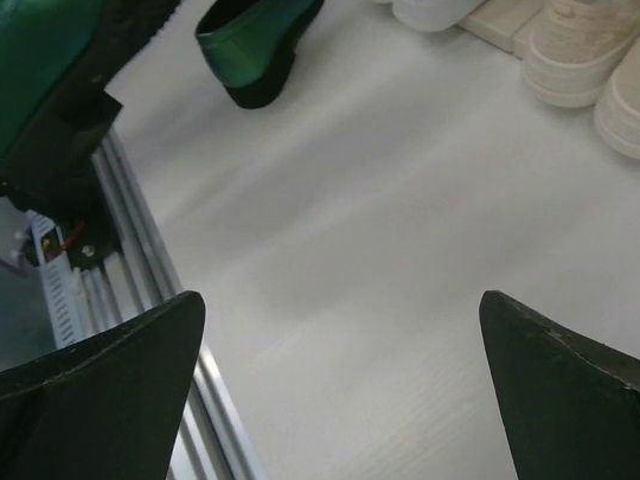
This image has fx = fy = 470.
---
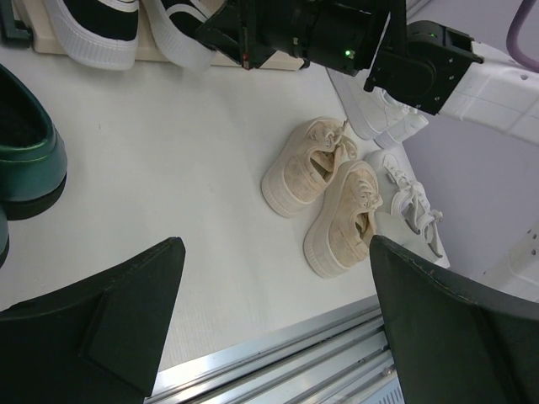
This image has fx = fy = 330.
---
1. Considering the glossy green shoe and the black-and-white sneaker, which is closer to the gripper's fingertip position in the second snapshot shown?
glossy green shoe
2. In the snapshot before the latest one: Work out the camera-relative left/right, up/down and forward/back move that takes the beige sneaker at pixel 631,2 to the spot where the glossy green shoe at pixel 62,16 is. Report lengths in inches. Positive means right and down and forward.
(-14.7, +1.8, -2.9)
